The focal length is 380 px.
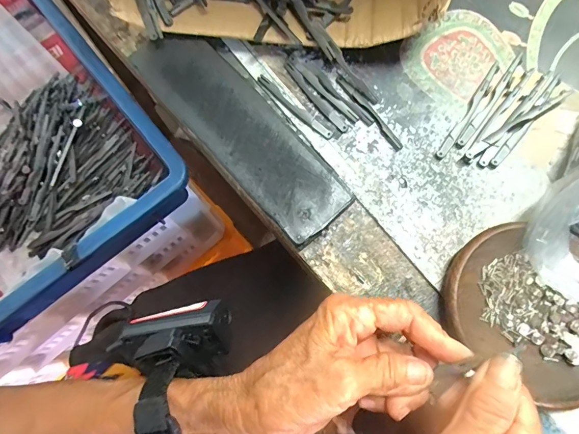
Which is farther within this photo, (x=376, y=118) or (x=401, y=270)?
(x=376, y=118)

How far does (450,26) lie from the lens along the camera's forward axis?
0.33 m

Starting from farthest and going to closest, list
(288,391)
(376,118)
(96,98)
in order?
1. (96,98)
2. (376,118)
3. (288,391)

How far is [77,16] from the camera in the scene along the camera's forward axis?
0.36m

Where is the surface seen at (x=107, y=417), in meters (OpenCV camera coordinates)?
(-0.108, 0.119, 0.224)

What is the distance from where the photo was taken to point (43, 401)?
236 mm

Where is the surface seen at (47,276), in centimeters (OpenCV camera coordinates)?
(-20.0, 4.9, 31.1)

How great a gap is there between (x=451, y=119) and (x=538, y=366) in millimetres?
185

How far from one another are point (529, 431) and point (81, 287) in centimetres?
47.1

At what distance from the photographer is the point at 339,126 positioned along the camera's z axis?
30.0 cm

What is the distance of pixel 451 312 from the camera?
0.798 ft

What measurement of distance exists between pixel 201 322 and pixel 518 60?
323mm

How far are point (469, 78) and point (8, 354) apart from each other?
579 millimetres

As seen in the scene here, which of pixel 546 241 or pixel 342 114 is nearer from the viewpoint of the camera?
pixel 546 241

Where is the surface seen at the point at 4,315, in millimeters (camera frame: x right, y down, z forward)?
(-234, 81, 310)

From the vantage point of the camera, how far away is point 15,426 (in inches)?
9.00

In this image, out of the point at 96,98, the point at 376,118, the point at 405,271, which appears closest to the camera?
the point at 405,271

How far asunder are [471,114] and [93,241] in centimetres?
32.6

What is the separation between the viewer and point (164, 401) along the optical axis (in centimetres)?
21.3

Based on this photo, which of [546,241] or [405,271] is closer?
[546,241]

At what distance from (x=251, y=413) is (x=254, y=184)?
0.15 metres

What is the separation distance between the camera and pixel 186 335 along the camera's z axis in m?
0.23

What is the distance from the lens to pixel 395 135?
0.976 ft
